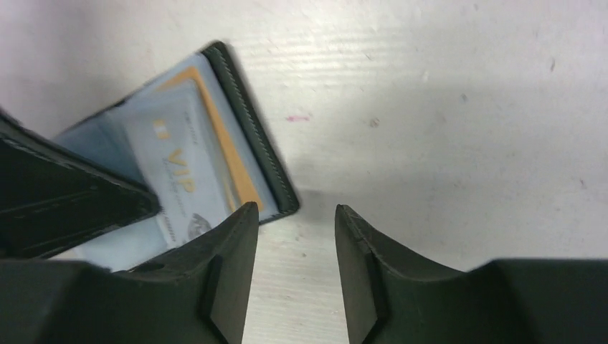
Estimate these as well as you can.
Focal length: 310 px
i need the depth for the spot at 599,233
Answer:
approx. 0.150 metres
I want to know how far the spot at 296,290 is from the spot at 123,18.
Answer:
approx. 0.194 metres
Which one is more in the foreground, the spot at 123,18 or the spot at 434,107?
Answer:
the spot at 434,107
which is deeper the spot at 42,163 or the spot at 296,290
Answer:
the spot at 296,290
